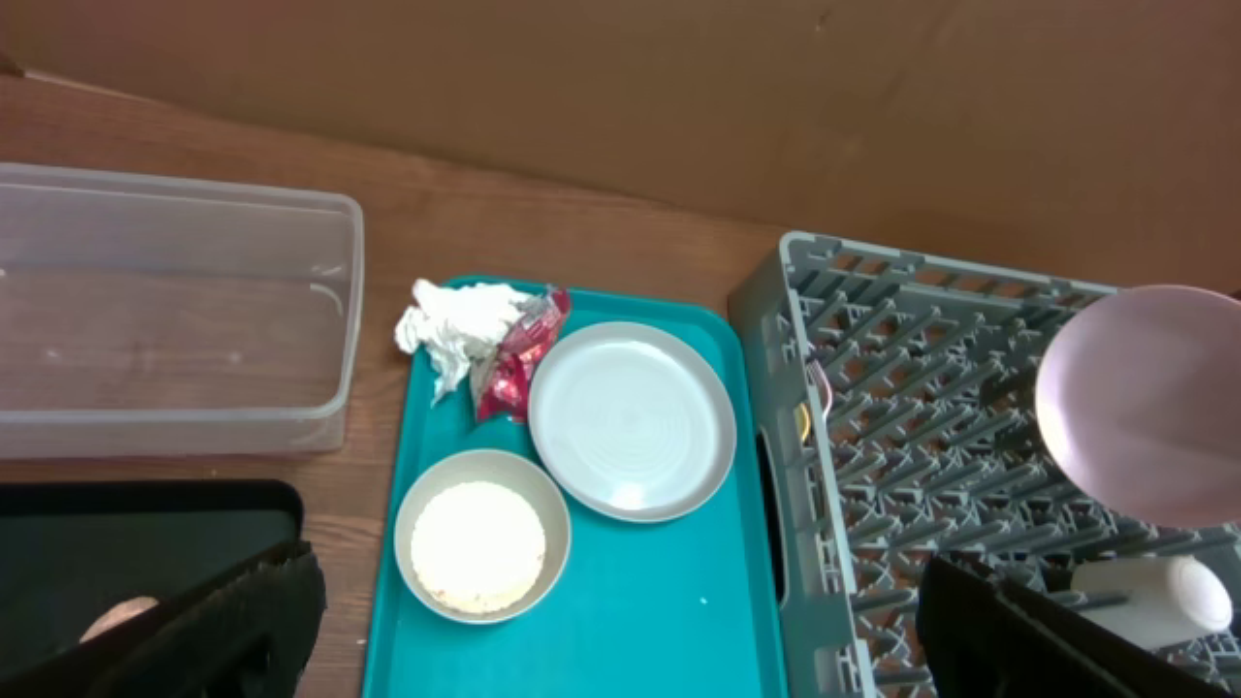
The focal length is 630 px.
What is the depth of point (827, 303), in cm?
65.9
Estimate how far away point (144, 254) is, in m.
0.495
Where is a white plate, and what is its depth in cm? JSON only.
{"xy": [631, 406], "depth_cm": 56.7}
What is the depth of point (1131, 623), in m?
0.514
